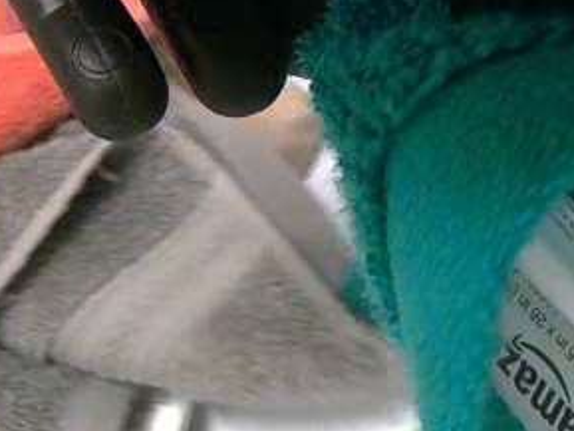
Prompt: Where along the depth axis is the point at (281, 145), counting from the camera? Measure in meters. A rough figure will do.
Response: 0.28m

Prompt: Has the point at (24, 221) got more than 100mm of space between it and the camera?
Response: yes

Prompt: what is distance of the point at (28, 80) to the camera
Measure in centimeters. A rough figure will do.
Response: 29cm

